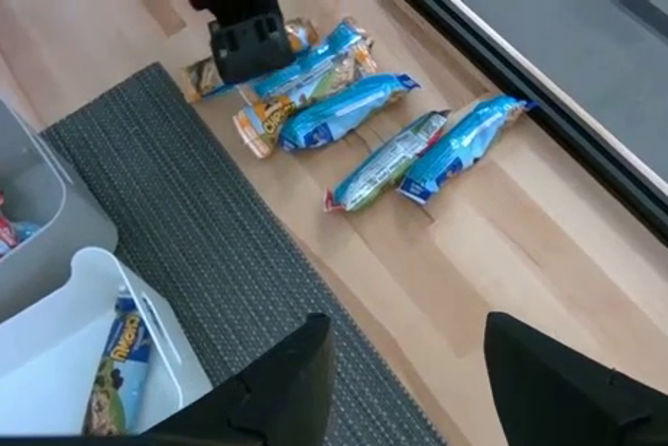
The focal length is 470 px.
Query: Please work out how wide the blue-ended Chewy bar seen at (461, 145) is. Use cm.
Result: The true width of the blue-ended Chewy bar seen at (461, 145) is 3.2 cm.
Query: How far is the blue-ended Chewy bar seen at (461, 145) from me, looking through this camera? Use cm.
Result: In camera coordinates, the blue-ended Chewy bar seen at (461, 145) has a depth of 37.8 cm.
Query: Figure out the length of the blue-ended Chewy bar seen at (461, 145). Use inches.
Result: Lengthwise, the blue-ended Chewy bar seen at (461, 145) comes in at around 4.8 in.
